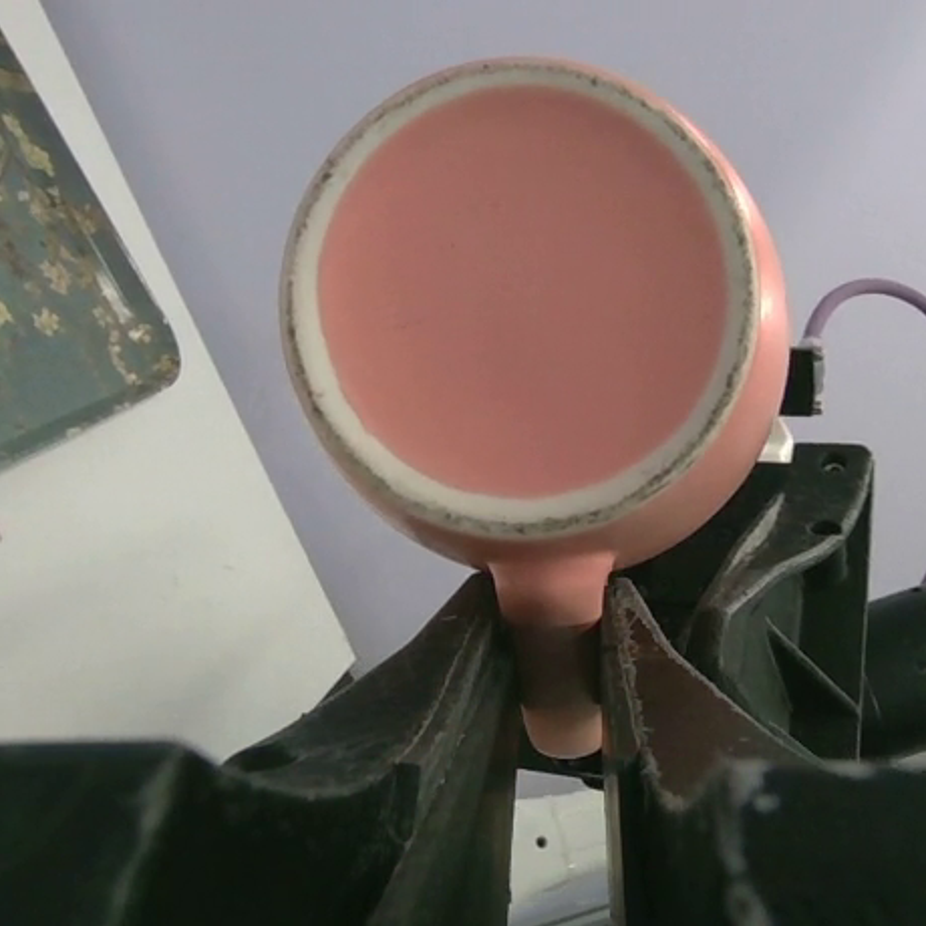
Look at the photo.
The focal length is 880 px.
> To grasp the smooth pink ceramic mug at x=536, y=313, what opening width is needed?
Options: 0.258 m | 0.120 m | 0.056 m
0.056 m
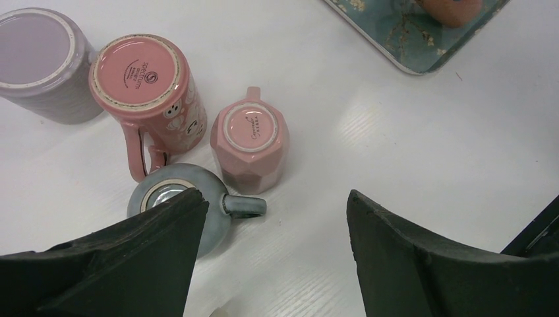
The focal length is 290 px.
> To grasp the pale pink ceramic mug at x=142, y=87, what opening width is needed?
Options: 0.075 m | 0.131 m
0.075 m
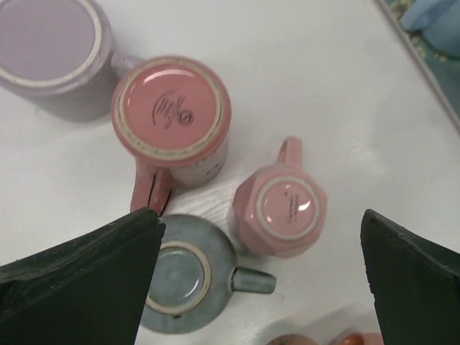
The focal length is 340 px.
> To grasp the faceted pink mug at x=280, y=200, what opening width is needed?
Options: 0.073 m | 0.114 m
0.073 m
